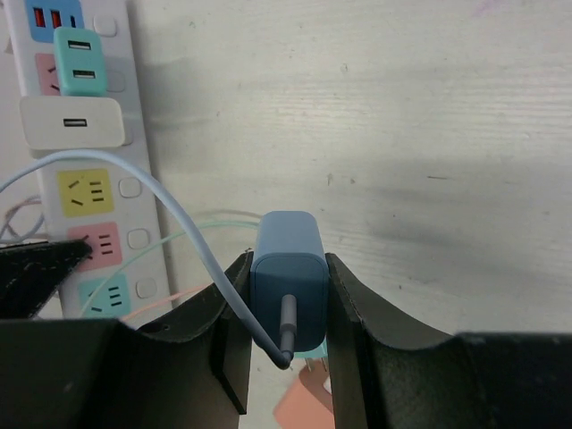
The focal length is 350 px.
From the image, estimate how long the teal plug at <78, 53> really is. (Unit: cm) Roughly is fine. 5
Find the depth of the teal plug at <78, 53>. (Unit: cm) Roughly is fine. 24
